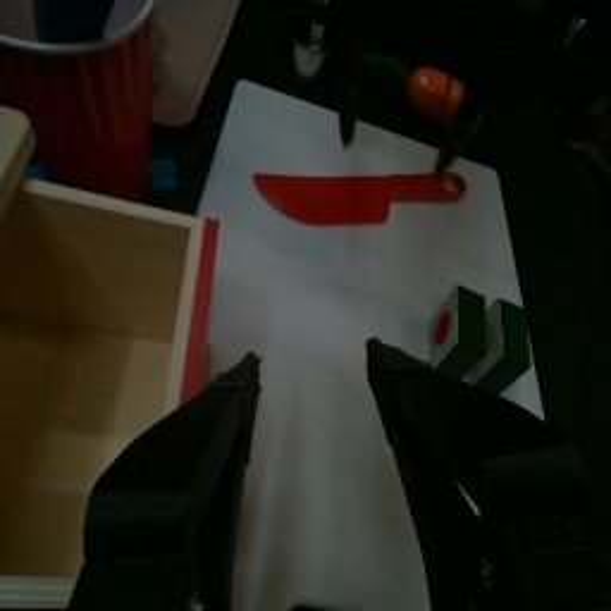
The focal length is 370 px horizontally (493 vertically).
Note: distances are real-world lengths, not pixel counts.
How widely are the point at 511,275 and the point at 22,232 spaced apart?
337 mm

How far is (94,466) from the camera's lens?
0.604 ft

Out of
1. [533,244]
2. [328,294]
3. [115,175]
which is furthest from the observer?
[533,244]

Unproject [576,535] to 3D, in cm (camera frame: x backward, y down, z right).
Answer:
(-6.9, 3.2, 5.1)

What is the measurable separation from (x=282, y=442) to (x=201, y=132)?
0.650ft

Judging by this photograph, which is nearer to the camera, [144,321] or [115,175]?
[144,321]

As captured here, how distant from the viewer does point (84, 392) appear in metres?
0.20

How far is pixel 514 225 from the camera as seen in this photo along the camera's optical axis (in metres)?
0.34

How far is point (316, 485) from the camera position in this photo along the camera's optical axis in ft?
0.70

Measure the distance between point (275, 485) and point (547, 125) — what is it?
0.43 metres

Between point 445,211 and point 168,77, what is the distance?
254mm

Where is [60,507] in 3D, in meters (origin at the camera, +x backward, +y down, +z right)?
(-0.175, 0.070, -0.118)

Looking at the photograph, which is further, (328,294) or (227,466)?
(328,294)

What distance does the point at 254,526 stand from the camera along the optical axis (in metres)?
0.20

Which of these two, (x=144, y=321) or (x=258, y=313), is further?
(x=258, y=313)

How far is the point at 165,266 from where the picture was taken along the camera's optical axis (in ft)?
0.53

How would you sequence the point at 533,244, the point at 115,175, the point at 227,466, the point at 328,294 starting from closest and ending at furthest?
the point at 227,466
the point at 115,175
the point at 328,294
the point at 533,244

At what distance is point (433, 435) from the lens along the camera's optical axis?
94 mm

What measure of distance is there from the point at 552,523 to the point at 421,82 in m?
0.36

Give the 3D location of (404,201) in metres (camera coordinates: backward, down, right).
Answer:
(-0.316, -0.071, 0.085)

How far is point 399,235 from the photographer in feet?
0.99

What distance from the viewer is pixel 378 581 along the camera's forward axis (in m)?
0.20

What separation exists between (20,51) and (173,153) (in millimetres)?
125
